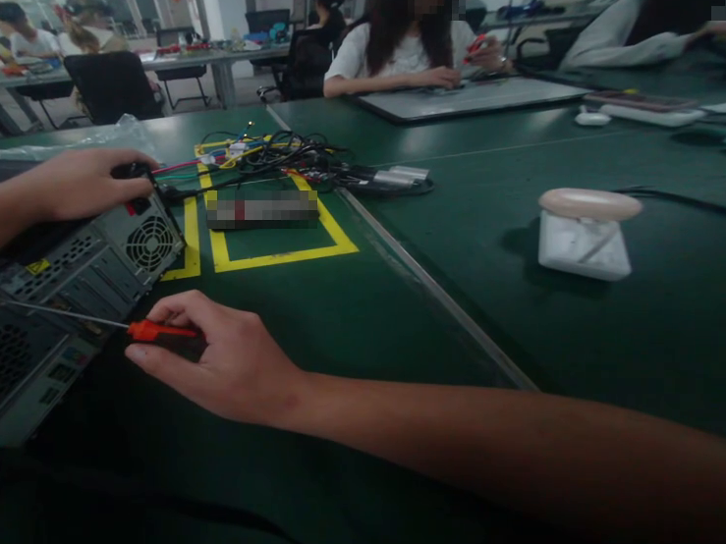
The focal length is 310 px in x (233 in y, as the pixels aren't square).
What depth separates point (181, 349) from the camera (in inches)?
7.99

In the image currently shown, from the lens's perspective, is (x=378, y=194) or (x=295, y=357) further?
(x=378, y=194)

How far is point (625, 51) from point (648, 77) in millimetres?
227

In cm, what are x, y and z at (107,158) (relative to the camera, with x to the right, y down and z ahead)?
(-20.7, -12.5, 19.7)

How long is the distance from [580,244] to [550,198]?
9.2 cm

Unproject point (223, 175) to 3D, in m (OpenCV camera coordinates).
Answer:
(-0.261, -0.247, 0.534)

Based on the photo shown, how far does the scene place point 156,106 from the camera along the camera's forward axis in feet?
5.710

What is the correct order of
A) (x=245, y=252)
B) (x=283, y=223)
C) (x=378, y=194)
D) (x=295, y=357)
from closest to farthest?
(x=295, y=357), (x=245, y=252), (x=283, y=223), (x=378, y=194)

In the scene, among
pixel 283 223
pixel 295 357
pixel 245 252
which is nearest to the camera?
pixel 295 357

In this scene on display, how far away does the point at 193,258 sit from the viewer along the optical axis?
0.368m

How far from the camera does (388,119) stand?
81.9cm

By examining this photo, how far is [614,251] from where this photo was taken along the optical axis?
433 mm

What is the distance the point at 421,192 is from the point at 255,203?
0.886ft

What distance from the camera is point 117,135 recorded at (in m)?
0.461

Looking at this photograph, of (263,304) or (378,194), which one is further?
(378,194)

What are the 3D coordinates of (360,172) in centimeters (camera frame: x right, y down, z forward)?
(-0.5, -22.6, 53.8)

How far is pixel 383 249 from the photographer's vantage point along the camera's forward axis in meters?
0.427

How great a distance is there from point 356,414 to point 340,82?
1171 mm

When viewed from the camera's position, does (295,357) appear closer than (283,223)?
Yes

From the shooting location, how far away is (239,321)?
20.1 centimetres

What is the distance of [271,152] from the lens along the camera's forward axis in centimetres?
56.9

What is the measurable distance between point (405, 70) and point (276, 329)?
3.942 ft

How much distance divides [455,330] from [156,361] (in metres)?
0.268
